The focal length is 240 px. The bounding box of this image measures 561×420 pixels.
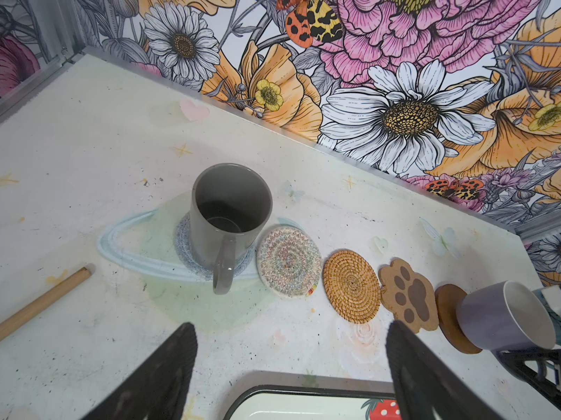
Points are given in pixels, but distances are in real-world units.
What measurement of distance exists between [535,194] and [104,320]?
36.26 inches

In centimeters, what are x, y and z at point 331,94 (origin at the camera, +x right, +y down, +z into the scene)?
(10.1, -21.3, 45.3)

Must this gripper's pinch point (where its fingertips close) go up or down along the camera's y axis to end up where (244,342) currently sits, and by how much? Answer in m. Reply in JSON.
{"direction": "down", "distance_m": 0.102}

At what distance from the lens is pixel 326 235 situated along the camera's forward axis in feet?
1.358

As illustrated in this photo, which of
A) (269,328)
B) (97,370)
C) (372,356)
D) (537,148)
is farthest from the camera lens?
(537,148)

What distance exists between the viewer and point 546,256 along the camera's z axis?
0.641 metres

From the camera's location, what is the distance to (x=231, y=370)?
27.8 cm

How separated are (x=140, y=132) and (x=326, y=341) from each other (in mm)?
405

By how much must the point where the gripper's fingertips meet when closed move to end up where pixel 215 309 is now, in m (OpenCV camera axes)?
(-0.084, 0.067, 0.206)

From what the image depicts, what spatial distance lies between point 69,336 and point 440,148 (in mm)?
675

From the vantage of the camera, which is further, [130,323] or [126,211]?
[126,211]

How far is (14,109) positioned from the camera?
0.335m

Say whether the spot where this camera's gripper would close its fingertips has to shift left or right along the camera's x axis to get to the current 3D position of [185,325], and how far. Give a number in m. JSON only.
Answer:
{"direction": "left", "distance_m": 0.041}

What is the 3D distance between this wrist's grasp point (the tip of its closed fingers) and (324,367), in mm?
266

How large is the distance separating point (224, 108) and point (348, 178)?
0.962 feet

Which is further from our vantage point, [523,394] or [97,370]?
[523,394]

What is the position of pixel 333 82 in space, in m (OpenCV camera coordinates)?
(0.101, -0.226, 0.434)

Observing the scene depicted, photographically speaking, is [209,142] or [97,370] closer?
[97,370]

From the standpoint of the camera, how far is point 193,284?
30.6cm

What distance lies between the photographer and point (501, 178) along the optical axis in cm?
55.4

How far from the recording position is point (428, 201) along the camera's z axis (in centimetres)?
57.2

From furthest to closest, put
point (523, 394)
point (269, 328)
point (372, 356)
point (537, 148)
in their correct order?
1. point (537, 148)
2. point (523, 394)
3. point (372, 356)
4. point (269, 328)

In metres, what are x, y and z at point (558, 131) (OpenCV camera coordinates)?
(0.560, -0.147, 0.439)

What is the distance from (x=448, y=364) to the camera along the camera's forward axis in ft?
1.234

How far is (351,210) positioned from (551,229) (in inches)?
25.87

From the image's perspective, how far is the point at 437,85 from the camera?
0.408 m

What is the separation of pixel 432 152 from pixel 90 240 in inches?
25.10
